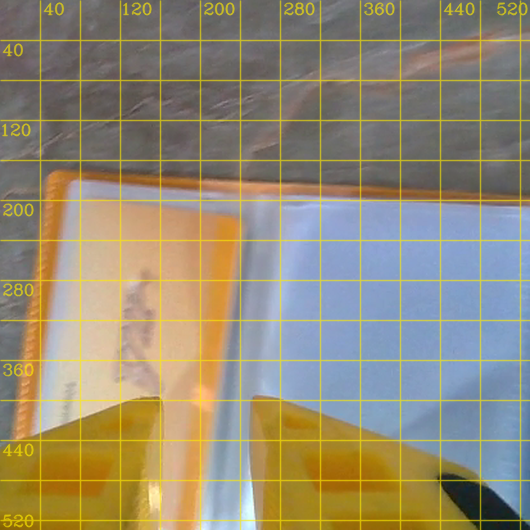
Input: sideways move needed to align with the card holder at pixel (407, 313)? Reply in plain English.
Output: Maybe 4.3 centimeters to the right.
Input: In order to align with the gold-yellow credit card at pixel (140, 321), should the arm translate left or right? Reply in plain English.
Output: left
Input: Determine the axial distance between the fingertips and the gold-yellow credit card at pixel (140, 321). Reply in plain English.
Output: 5.0 centimeters in the pointing direction.
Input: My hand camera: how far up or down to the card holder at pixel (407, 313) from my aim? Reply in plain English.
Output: The card holder at pixel (407, 313) is 0.9 centimeters up.
